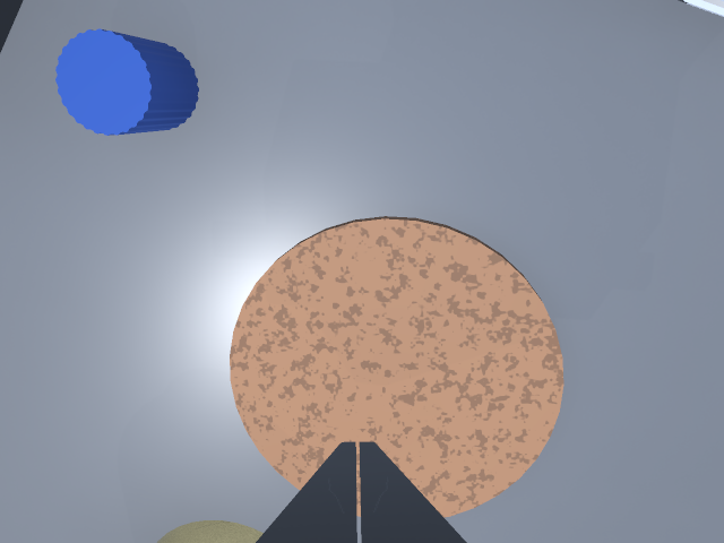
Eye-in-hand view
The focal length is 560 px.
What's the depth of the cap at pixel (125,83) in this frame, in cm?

about 13.3 centimeters

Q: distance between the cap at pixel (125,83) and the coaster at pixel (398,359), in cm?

about 10.5 centimeters

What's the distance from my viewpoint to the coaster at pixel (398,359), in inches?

about 6.8 inches

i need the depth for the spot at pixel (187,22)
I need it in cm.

about 15.5 centimeters

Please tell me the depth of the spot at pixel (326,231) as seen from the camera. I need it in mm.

about 163 millimeters

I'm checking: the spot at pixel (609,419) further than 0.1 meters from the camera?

yes

